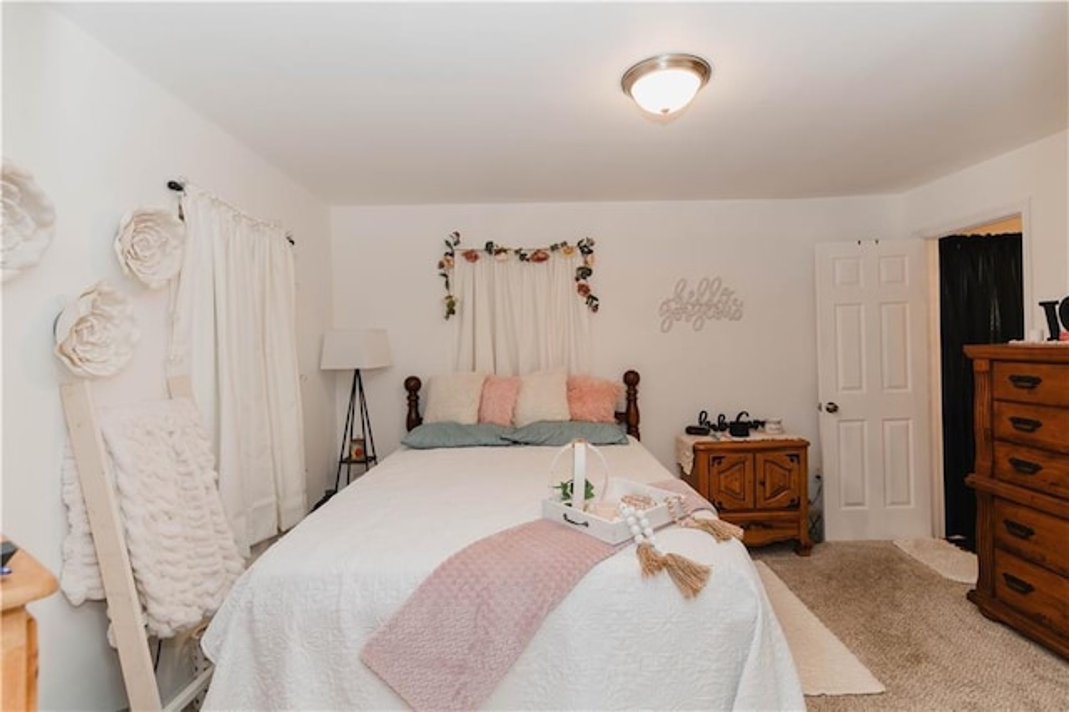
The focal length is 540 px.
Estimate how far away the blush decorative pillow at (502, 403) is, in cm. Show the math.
Endpoints: (502, 376), (495, 424)
Real span: about 33.1 cm
Apparent span = sqrt((502 - 495)^2 + (424 - 376)^2) = 49 px
Distance = focal length * real span / apparent span = 540 * 33.1 / 49 = 364.8 cm
